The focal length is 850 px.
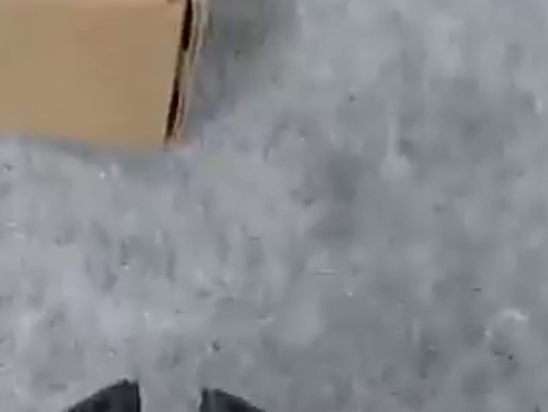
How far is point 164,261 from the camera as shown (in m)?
0.16

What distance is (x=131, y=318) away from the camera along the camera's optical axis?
0.16 meters

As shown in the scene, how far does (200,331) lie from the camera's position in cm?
15.6

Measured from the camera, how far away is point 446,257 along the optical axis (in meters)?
0.17

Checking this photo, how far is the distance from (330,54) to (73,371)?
83mm

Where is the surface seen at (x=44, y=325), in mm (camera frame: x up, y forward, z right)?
(-22, 154, -42)

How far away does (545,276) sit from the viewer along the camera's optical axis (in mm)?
170

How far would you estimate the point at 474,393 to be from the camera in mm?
160

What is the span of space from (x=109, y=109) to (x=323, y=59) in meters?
0.05

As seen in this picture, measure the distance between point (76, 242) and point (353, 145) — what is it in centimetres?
5.8

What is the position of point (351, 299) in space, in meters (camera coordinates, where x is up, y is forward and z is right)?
(-0.018, 0.162, 0.015)

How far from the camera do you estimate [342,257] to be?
0.542 feet

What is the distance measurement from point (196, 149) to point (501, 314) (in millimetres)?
67

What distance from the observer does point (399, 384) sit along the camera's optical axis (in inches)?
6.22

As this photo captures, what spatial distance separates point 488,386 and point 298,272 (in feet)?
0.14

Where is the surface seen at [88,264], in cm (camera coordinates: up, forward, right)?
(-1.1, 15.9, -3.5)

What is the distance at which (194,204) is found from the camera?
0.542 feet
